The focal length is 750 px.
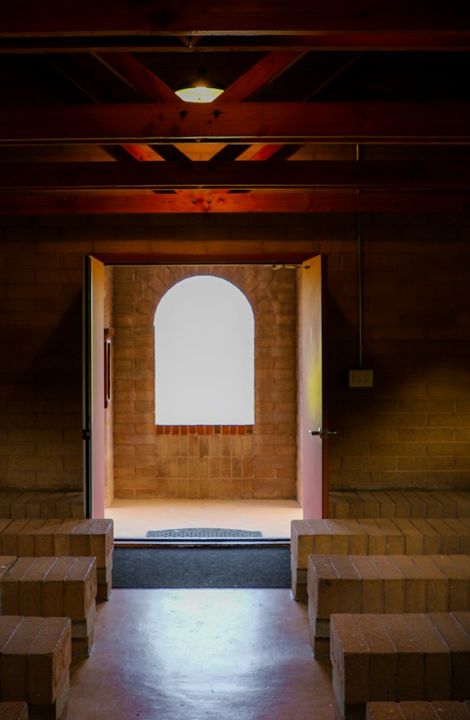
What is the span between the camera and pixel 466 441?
6233mm

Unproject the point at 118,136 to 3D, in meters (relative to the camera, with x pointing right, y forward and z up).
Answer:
(-0.57, 3.56, 1.09)

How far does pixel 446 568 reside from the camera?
4636 millimetres

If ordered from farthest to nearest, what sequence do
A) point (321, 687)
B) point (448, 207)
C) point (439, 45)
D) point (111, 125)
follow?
1. point (448, 207)
2. point (321, 687)
3. point (111, 125)
4. point (439, 45)

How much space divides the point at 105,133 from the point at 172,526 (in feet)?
16.4

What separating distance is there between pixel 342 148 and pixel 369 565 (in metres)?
3.28

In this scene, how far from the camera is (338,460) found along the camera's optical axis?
6.19 m

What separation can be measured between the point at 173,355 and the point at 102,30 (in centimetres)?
664

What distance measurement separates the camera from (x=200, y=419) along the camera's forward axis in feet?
29.6

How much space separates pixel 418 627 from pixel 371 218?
334 cm

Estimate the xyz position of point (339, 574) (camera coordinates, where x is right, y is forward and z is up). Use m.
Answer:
(0.61, 4.51, -1.25)

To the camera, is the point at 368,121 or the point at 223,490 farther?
the point at 223,490

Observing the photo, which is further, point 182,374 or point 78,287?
point 182,374

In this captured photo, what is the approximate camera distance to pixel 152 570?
20.5 feet

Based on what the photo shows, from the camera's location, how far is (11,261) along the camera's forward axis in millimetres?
6029

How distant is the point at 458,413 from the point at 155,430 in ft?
12.6

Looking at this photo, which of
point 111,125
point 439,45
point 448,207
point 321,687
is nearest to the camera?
point 439,45

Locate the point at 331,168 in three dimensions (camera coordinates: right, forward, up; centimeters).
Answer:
(59, 458, 118)

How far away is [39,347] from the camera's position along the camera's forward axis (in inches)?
240

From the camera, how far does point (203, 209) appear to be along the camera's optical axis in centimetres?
551

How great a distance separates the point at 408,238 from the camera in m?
6.10

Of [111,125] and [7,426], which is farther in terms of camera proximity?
[7,426]

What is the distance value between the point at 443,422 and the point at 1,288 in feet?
12.4
